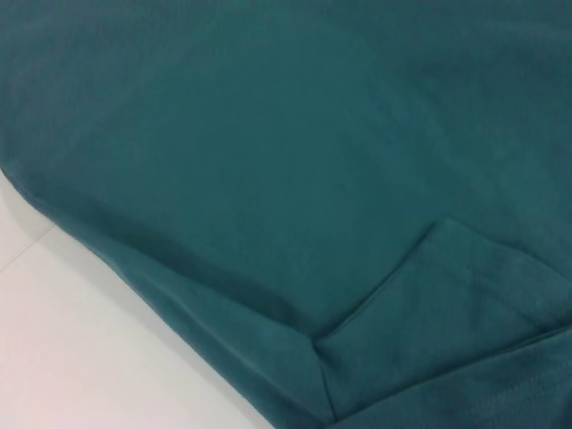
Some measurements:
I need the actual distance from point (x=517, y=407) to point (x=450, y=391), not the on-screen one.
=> 0.9 in
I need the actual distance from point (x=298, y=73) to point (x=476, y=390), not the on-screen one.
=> 6.8 in
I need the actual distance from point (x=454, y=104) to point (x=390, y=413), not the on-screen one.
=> 5.6 in
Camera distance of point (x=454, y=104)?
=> 10.1 in
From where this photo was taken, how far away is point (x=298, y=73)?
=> 11.1 in
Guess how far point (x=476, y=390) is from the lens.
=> 8.1 in
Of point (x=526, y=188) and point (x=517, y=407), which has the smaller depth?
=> point (x=517, y=407)
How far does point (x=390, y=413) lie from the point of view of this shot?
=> 8.3 in
